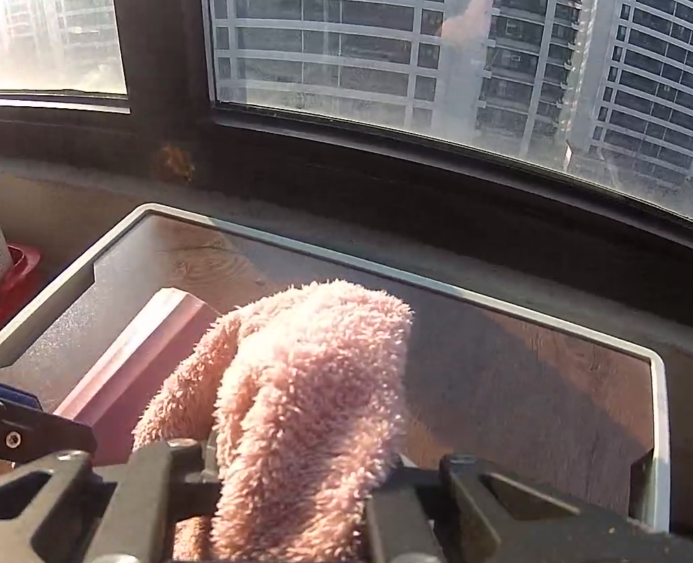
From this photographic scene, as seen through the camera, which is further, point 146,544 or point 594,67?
point 594,67

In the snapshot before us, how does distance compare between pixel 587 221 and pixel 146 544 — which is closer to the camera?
pixel 146 544

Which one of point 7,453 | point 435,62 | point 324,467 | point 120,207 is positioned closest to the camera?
point 324,467

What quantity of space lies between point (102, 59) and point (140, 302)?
0.996 ft

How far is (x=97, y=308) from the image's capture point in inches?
11.61

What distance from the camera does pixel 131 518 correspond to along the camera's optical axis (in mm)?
62

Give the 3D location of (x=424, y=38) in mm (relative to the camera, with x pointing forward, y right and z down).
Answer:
(360, 65, -186)

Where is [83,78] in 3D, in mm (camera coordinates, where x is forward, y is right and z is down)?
(463, -274, -223)

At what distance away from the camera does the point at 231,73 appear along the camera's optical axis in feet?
1.364

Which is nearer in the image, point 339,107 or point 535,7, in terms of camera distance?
point 535,7

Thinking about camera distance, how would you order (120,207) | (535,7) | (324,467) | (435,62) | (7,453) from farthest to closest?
1. (120,207)
2. (435,62)
3. (535,7)
4. (7,453)
5. (324,467)

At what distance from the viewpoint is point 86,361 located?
263mm

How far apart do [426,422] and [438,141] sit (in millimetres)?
233

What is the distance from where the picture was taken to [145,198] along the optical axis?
16.70 inches

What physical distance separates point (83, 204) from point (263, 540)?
1.504ft

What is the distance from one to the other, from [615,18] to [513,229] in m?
0.185

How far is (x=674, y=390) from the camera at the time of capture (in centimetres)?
34.3

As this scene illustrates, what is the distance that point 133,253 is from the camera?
13.30 inches

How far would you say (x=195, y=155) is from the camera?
16.66 inches

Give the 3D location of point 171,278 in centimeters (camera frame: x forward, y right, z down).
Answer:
(32.1, -11.4, -0.3)

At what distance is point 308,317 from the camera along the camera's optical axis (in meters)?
0.110

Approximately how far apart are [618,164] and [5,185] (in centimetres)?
60.5

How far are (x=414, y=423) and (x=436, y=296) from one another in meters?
0.099
